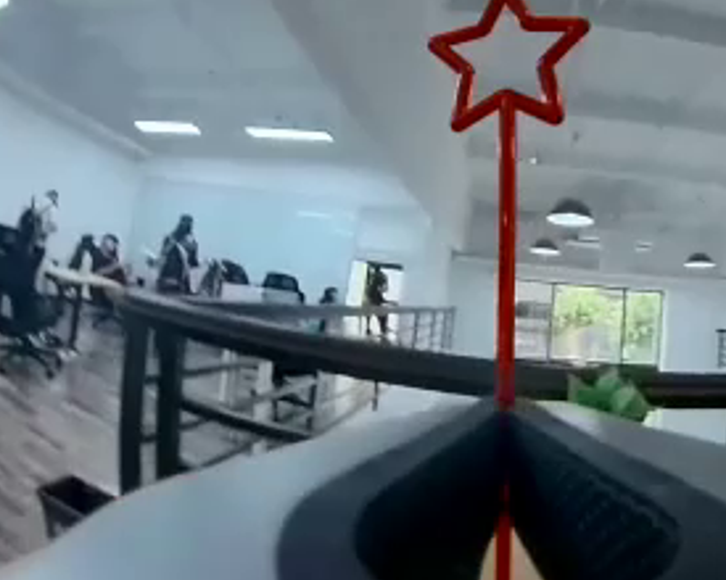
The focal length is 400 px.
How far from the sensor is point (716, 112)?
3.11 metres

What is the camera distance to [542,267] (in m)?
6.12

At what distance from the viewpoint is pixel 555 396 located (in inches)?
30.17

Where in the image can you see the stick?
(508, 280)

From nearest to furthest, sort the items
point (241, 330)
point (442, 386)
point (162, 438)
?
point (442, 386) < point (241, 330) < point (162, 438)

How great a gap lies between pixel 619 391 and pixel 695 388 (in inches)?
15.42

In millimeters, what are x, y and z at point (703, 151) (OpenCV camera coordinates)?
(4453, -1716, 3768)

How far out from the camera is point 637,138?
13.183 ft

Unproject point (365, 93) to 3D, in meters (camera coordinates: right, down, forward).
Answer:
(-0.030, -1.086, 2.091)

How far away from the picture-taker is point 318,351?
3.034ft

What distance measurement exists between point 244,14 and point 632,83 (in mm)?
4199

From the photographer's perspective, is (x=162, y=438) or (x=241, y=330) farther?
(x=162, y=438)

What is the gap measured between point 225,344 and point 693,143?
5.58 m

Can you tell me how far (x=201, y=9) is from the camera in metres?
3.48

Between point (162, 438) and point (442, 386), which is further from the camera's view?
point (162, 438)

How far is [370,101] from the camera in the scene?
2199mm

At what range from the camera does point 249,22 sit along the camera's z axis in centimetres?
359.9

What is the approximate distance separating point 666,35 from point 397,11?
7.736 feet
